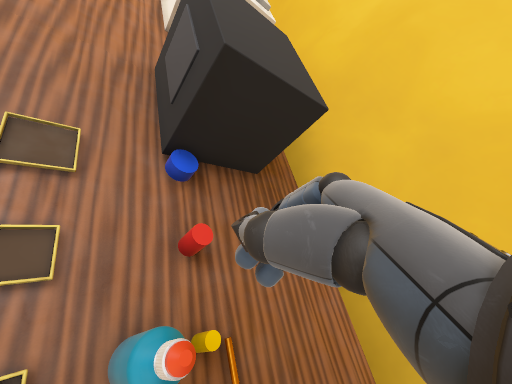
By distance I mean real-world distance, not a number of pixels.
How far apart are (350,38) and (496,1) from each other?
43.2 centimetres

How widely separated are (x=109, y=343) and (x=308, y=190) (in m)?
0.282

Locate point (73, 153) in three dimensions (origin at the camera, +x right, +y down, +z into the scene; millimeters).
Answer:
(-261, -55, 318)

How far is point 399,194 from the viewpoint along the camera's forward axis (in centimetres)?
73.0

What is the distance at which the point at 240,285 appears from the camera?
38.1 centimetres

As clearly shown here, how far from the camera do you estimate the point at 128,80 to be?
1.514 feet

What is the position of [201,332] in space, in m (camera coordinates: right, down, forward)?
(-0.075, 0.194, 0.307)

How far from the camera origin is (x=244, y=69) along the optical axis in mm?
313

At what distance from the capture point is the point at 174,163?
15.26 inches

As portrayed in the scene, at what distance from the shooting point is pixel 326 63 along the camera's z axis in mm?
1005

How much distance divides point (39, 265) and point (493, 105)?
38.49 inches

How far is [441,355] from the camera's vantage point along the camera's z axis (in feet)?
0.135

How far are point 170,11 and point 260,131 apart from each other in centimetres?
50.1

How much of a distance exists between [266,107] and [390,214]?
355mm

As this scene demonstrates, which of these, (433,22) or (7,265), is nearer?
(7,265)

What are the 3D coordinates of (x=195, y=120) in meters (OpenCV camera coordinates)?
(-0.100, -0.119, 0.369)

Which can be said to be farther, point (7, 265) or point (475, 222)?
point (475, 222)

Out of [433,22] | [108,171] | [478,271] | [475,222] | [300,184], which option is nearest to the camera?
[478,271]

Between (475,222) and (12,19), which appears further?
(475,222)

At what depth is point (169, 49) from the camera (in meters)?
0.439

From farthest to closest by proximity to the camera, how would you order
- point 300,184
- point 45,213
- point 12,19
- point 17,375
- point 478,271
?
1. point 300,184
2. point 12,19
3. point 45,213
4. point 17,375
5. point 478,271

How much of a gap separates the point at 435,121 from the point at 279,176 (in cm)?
51.2

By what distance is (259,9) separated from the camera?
665mm
